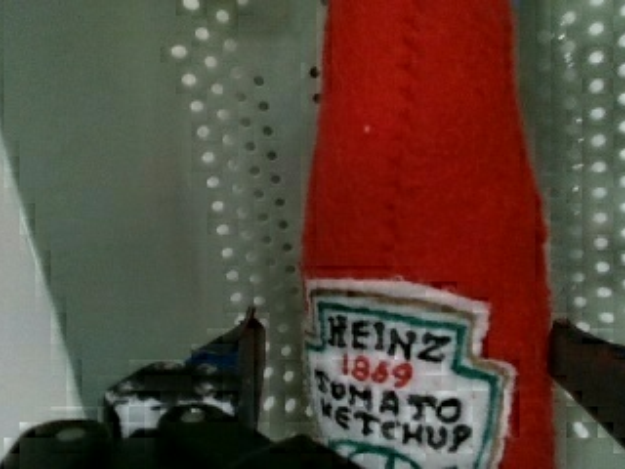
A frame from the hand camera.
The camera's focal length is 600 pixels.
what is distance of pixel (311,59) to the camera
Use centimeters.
~18 centimeters

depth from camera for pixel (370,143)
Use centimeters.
~15 centimeters

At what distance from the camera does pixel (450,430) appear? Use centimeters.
~15 centimeters

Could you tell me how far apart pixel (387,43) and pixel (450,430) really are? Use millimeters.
~95 millimeters

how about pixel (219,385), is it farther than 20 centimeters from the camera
no

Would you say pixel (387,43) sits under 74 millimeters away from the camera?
no

